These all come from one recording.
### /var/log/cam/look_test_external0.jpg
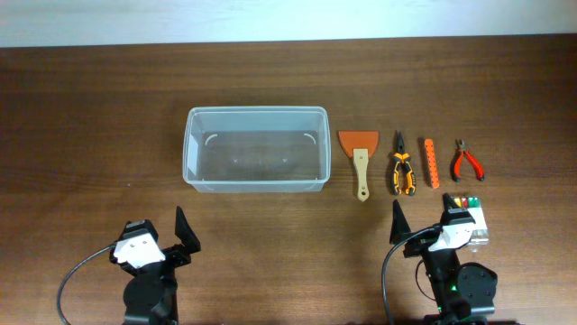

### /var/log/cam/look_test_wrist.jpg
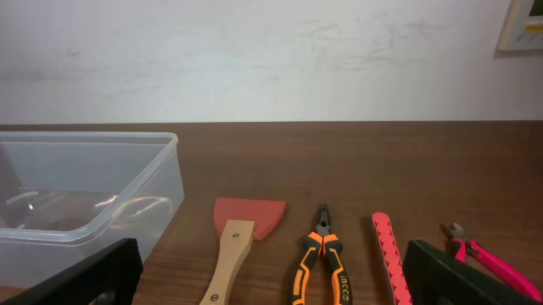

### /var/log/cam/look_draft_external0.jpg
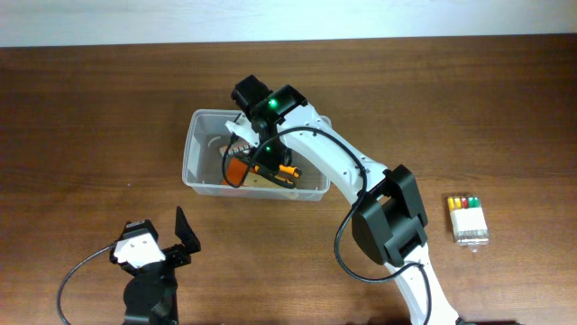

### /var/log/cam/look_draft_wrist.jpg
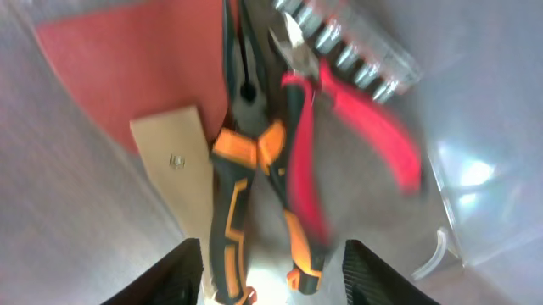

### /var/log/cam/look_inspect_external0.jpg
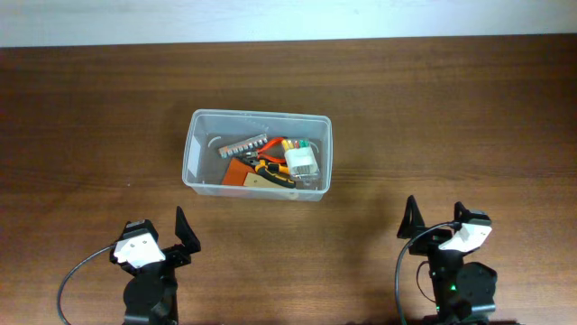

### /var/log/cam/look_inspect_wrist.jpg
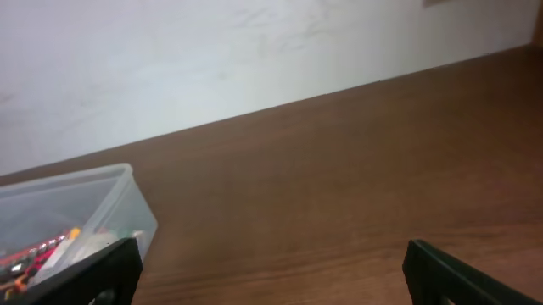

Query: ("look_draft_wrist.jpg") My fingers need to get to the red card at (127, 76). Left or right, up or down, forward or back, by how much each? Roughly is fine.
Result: Left 7 centimeters, up 5 centimeters, forward 7 centimeters
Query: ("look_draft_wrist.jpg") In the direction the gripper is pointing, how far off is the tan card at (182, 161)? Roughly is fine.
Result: 5 centimeters
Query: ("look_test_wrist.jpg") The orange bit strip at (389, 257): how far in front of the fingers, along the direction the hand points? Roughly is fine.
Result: 13 centimeters
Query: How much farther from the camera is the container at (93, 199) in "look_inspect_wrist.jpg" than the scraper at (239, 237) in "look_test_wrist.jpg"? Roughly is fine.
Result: 6 centimeters
